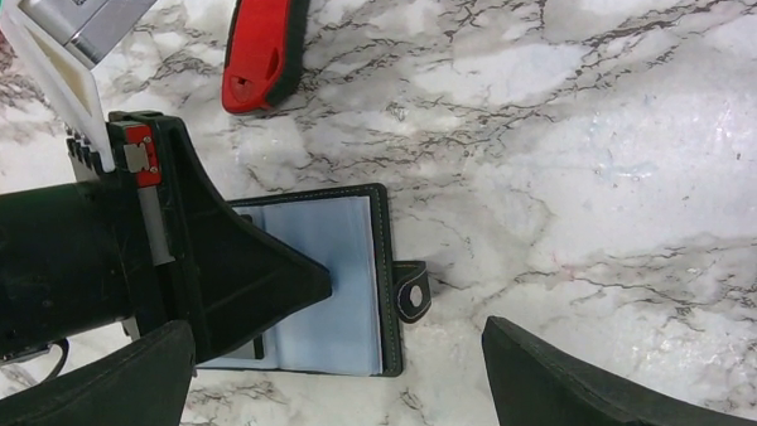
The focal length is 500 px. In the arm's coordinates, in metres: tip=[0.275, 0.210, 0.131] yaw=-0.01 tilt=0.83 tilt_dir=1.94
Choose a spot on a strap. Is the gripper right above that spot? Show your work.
Strap: pixel (413, 301)
Going straight down, the gripper lands at: (422, 283)
Gap right in the picture ≈ -0.005 m
Gap up in the picture ≈ -0.010 m
Picture right, in the arm's axes = (cos(yaw), sin(yaw)) = (cos(-0.01), sin(-0.01)) = (1.000, -0.010)
Picture up, in the arm's axes = (-sin(yaw), cos(yaw)) = (0.010, 1.000)
Move = gap right · picture right + gap up · picture up = -0.005 · (1.000, -0.010) + (-0.010) · (0.010, 1.000) = (-0.005, -0.010) m
New position = tip + move = (0.275, 0.210) + (-0.005, -0.010) = (0.270, 0.200) m
Distance to move = √((-0.005)² + (-0.010)²) = 0.011 m
Lined up (within 0.02 m)? 0.011 < 0.02, so yes
